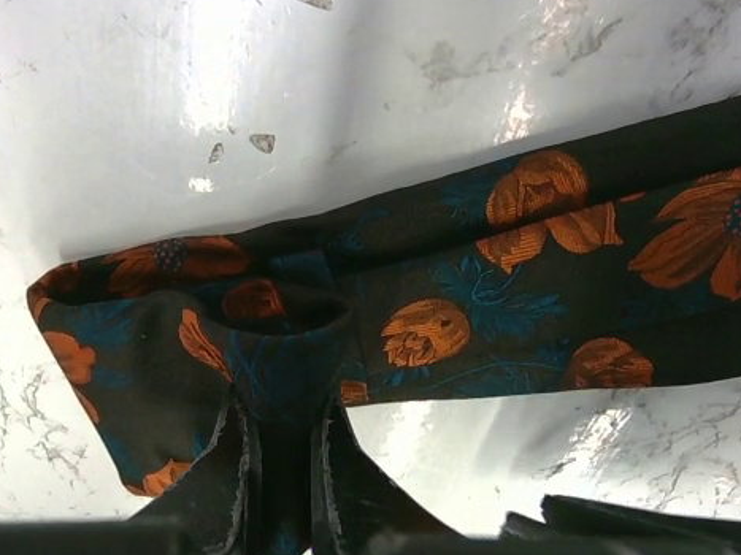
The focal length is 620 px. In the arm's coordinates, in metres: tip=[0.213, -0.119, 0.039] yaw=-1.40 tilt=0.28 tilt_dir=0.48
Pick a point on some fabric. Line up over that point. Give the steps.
Fabric: pixel (619, 259)
Going straight down, the gripper lands at: (292, 411)
Error right in the image: about 0.072 m
Error up in the image: about 0.035 m
Image right, in the arm's axes = (cos(yaw), sin(yaw)) = (cos(-1.40), sin(-1.40)) = (0.170, -0.985)
Image up, in the arm's axes = (-sin(yaw), cos(yaw)) = (0.985, 0.170)
Move = error right * image right + error up * image up = 0.072 * (0.170, -0.985) + 0.035 * (0.985, 0.170) = (0.047, -0.065) m
Target = tip + move = (0.213, -0.119) + (0.047, -0.065) = (0.260, -0.184) m
Distance to move = sqrt(0.047^2 + (-0.065)^2) = 0.080 m
Lined up already (within 0.02 m)? 0.080 >= 0.02, so no
